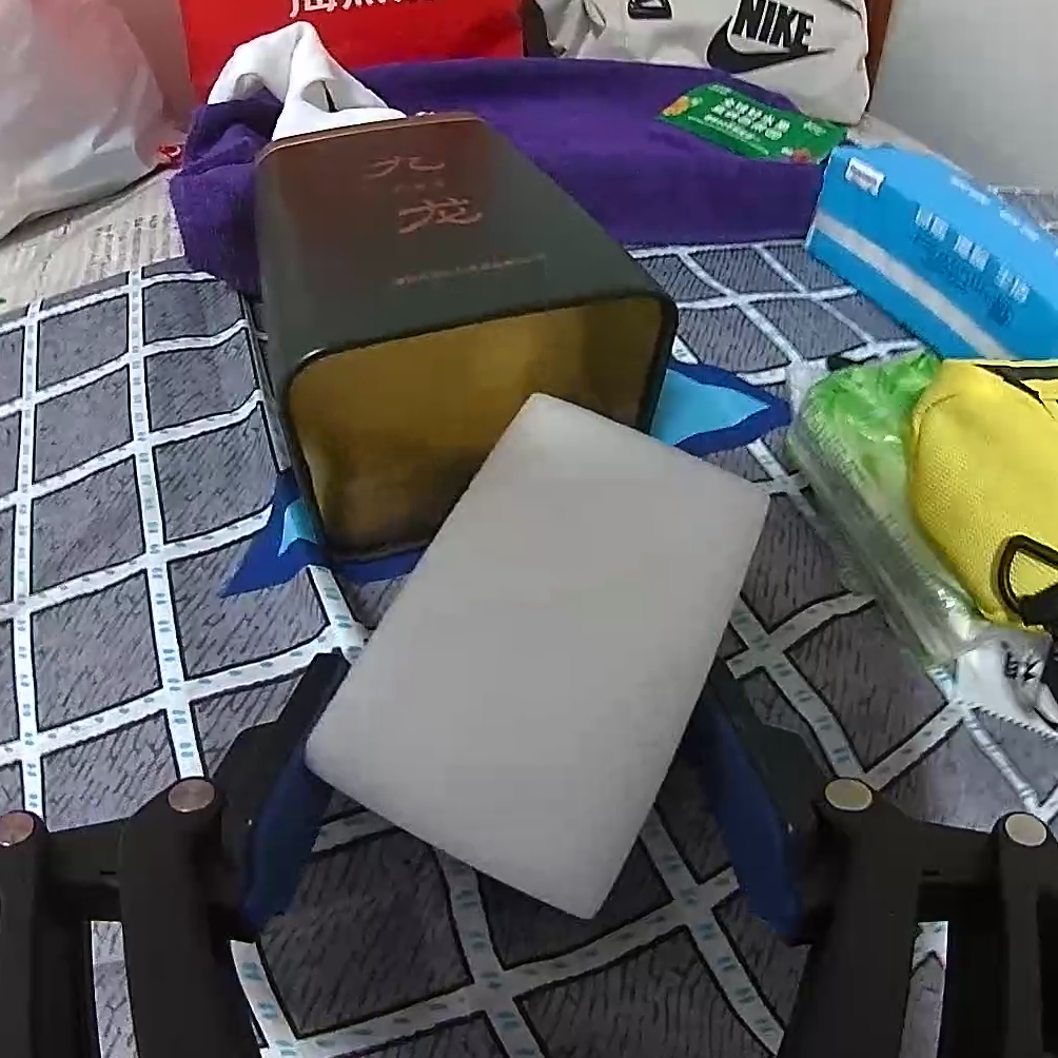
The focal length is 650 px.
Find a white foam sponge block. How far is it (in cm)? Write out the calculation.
Position in the image: (546, 646)
Edge pixels: (411, 575), (689, 714)
Apparent size = sqrt((689 - 411)^2 + (714 - 575)^2) = 311 px
Physical size: about 4.9 cm
Distance from the camera = focal length * physical size / apparent size = 650 * 4.9 / 311 = 10.2 cm
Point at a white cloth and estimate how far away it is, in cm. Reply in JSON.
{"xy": [298, 77], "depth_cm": 24.2}
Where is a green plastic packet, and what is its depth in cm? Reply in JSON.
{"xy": [867, 425], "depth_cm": 13.7}
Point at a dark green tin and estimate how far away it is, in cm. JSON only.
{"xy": [446, 319], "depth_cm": 10.8}
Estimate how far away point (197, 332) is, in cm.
19.1
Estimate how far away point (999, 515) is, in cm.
10.3
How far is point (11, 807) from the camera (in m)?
0.098
